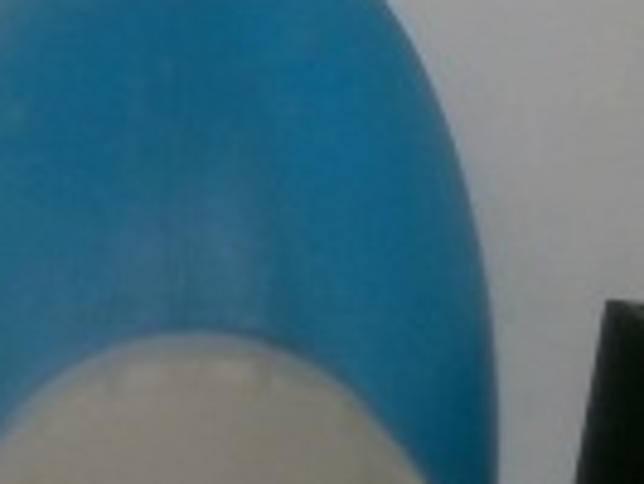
Roughly how far is pixel (496, 50) from pixel (520, 89) in the actual scene? Reply in plain English. -> They're about 10 mm apart.
Roughly how far is pixel (583, 384) from pixel (641, 123) in the actual scene? Reply in plain English. -> They're about 61 mm apart.
Roughly how far is pixel (641, 84) from pixel (564, 89) in the actual scene? Reply in plain English. -> They're about 17 mm apart.
What is the distance between the camera and pixel (496, 50)? Reply in plain English. -> 250 mm from the camera.
Estimate the camera's range to pixel (583, 384). Reply in plain English. -> Somewhere near 265 mm.
Depth to pixel (554, 176), please. Reply in plain English. -> Depth: 257 mm.
